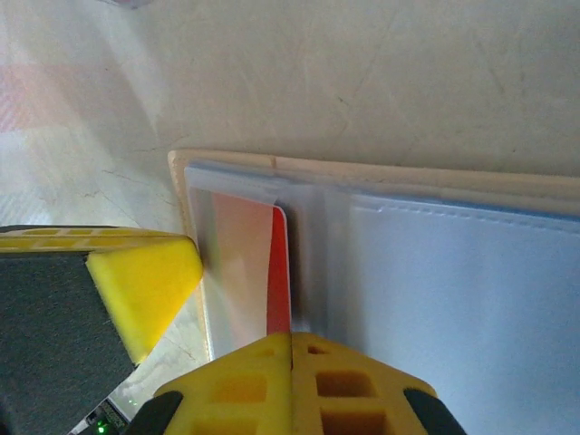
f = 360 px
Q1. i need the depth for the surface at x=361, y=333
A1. 9 centimeters.

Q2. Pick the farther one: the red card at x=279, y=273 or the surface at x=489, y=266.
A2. The red card at x=279, y=273.

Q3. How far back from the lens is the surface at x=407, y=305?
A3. 9 centimeters.

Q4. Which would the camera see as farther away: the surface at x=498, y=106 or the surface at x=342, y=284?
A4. The surface at x=342, y=284.

